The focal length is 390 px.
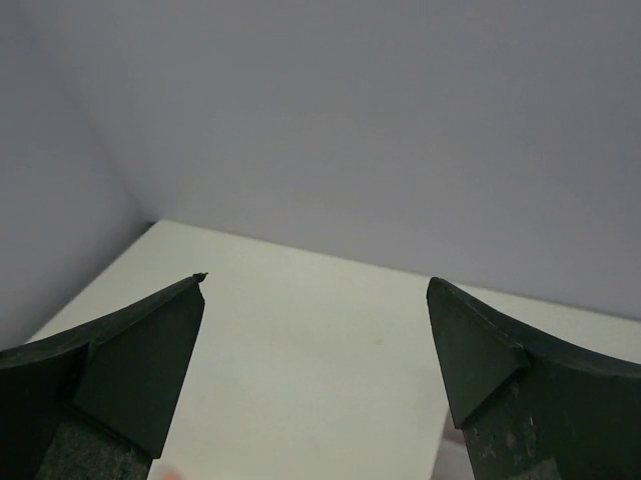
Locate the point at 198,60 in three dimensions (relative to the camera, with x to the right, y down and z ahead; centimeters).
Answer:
(-17.8, -24.2, 53.3)

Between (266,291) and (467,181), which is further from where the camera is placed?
(266,291)

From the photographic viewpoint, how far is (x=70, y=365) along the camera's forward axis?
7.4cm

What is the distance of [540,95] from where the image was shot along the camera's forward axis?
399 mm

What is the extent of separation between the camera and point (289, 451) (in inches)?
18.77

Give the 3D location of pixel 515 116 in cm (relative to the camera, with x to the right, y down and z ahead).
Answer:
(20.1, -13.1, 42.3)

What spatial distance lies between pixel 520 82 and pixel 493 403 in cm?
39.8

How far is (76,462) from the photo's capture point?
0.258 ft

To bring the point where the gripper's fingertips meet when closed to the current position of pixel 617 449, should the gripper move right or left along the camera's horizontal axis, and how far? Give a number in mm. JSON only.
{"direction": "right", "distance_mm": 47}

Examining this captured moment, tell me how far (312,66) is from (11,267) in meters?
0.625

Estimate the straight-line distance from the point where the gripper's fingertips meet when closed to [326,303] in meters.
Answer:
0.496

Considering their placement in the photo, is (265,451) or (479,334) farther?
(265,451)

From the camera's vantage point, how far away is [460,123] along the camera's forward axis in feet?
1.482

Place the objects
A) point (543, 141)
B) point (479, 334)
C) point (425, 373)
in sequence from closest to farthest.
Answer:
point (479, 334) < point (543, 141) < point (425, 373)

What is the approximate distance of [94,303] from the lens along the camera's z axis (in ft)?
2.316

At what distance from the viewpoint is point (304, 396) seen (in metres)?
0.526

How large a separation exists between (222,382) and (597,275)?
53.5 cm

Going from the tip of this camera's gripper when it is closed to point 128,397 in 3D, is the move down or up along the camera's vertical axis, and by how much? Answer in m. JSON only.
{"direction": "down", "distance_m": 0.020}

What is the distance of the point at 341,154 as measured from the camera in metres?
0.549

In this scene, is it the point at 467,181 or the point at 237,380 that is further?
the point at 237,380

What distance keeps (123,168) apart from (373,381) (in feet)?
2.061

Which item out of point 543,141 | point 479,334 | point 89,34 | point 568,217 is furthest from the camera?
point 89,34

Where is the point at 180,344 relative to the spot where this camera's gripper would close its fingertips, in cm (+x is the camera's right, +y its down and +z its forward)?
(-4.2, 1.6, -2.2)

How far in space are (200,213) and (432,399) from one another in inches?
21.41

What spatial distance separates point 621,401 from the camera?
51 mm

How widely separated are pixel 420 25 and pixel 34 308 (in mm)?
798

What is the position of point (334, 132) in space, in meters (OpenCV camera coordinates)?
(0.006, -0.141, 0.528)
